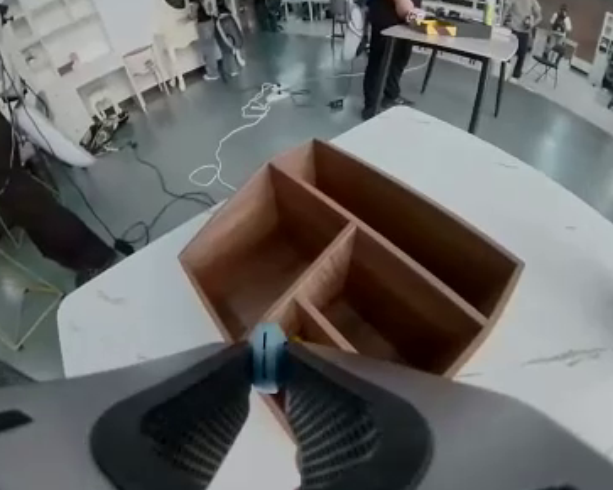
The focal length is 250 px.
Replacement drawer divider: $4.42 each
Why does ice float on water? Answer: Ice floats because it is less dense than liquid water.
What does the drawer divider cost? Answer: The drawer divider costs $4.42.
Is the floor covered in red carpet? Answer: No, it's a smooth grey floor
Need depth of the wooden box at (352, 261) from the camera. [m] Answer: 0.19 metres
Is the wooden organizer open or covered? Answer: Open at the top
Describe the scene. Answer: A brown wooden organizer with several compartments sits on a white table, with a gripper holding a small light-blue object in front of it. Behind it is a busy room with a grey floor, loose cables, white furniture and several people. One person in dark trousers stands by another table in the background.
